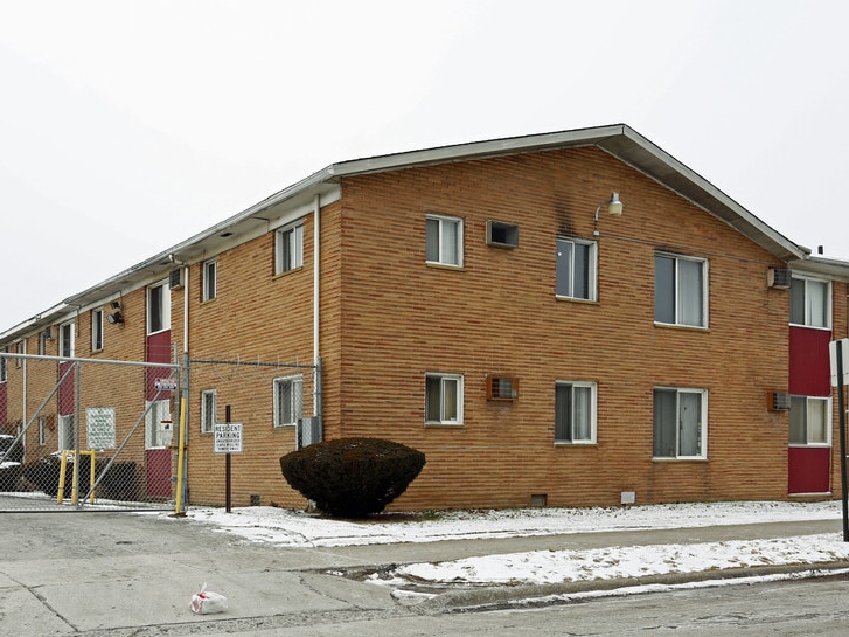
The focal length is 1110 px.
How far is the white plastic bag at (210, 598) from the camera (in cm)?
959.4
